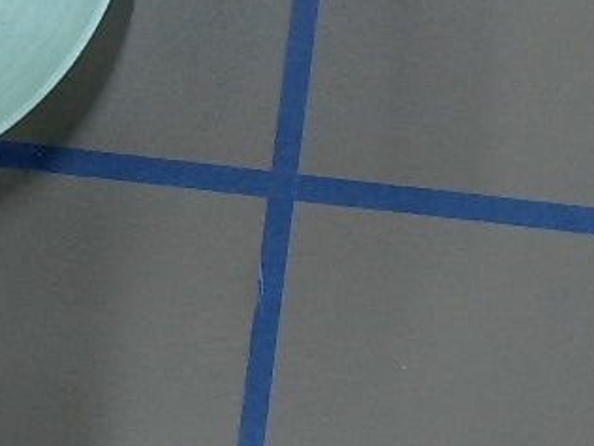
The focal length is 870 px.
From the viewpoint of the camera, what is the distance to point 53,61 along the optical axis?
302 millimetres

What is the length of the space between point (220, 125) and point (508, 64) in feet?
0.369

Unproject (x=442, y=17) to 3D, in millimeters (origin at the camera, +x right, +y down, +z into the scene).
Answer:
(55, -78, 349)

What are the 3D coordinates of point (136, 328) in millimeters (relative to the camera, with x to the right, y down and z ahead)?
(-61, 40, 327)

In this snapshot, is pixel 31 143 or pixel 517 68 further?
pixel 517 68

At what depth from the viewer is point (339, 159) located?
1.119 feet

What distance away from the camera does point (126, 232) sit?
0.329 metres

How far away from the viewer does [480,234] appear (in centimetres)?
34.7

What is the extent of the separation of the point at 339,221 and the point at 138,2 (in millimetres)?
114

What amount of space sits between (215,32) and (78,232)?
9.3 centimetres

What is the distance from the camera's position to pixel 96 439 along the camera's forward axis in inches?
12.72

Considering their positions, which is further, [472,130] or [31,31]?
[472,130]

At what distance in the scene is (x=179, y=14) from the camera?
0.336m

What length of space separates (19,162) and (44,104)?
0.95 inches

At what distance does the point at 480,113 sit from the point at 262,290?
0.108 meters

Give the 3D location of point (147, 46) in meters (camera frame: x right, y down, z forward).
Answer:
(-0.057, -0.068, 0.333)

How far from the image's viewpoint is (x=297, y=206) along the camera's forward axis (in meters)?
0.338

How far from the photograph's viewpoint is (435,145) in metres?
0.346

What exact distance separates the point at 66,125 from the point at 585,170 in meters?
0.200

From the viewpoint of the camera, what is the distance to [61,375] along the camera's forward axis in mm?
322
